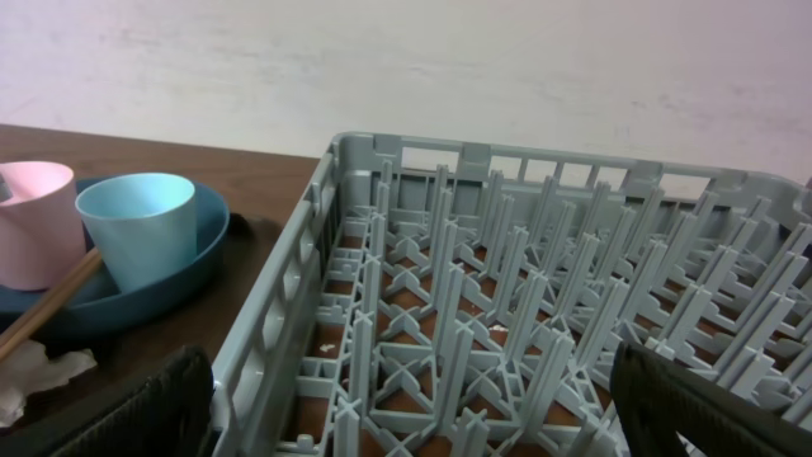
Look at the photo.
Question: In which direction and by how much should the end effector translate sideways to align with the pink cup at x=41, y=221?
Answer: left by 25.8 cm

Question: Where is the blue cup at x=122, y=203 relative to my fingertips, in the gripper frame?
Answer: left by 21.8 cm, down by 4.4 cm, forward by 22.1 cm

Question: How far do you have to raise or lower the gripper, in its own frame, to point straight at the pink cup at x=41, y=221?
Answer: down by 4.6 cm

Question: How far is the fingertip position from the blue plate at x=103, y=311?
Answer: 26.2 cm

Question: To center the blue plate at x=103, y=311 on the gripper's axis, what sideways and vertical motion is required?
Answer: left by 19.7 cm, down by 9.1 cm

